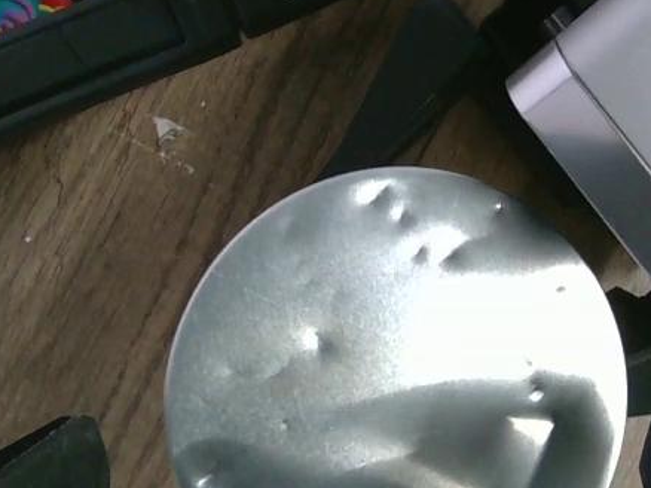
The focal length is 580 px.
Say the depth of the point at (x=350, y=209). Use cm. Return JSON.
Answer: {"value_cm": 10.2}
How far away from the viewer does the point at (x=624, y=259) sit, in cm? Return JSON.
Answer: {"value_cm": 20.2}
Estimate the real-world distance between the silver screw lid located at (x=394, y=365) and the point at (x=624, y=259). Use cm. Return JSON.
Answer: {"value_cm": 14.2}
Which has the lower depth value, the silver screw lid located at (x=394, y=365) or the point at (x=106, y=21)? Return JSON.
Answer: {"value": "silver screw lid located at (x=394, y=365)"}
